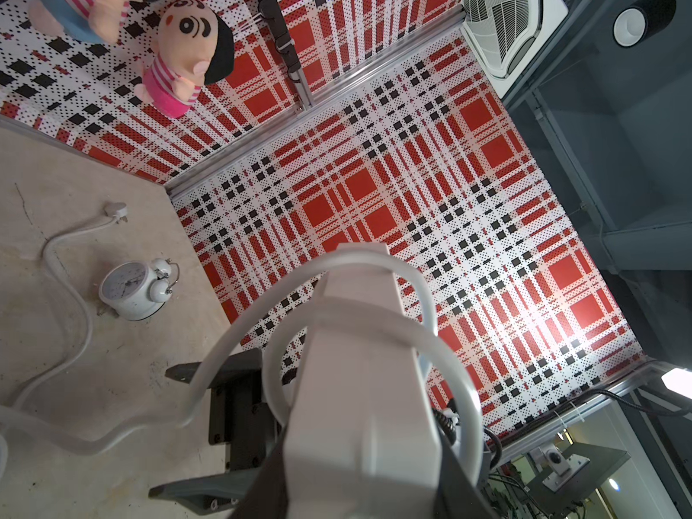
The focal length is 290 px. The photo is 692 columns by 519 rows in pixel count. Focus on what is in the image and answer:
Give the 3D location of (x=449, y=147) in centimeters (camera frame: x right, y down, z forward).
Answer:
(29.4, -29.8, 81.0)

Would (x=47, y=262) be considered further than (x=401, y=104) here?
No

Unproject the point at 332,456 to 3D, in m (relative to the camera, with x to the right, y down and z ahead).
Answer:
(-0.003, 0.038, 0.061)

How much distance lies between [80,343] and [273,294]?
0.456 meters

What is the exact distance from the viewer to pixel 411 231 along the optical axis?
0.815 m

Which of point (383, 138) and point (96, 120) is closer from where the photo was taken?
point (96, 120)

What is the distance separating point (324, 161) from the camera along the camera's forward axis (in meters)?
0.846

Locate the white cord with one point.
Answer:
(70, 288)

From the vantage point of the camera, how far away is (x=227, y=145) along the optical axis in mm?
840

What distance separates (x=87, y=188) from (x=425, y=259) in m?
0.756

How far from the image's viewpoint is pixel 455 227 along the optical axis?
80.2 centimetres

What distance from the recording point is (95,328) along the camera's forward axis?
0.448m

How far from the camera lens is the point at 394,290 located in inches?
4.50

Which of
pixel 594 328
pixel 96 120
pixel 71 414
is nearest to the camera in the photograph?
pixel 71 414

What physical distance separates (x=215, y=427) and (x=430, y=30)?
979 millimetres

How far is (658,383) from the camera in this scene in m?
0.673

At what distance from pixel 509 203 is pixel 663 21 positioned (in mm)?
1455

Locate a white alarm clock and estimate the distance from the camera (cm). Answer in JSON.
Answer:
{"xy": [132, 288], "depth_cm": 46.6}

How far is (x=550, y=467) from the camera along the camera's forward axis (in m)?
0.739
